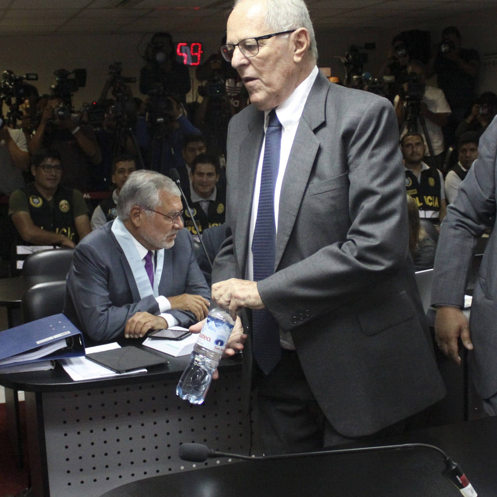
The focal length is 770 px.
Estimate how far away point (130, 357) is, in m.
2.178
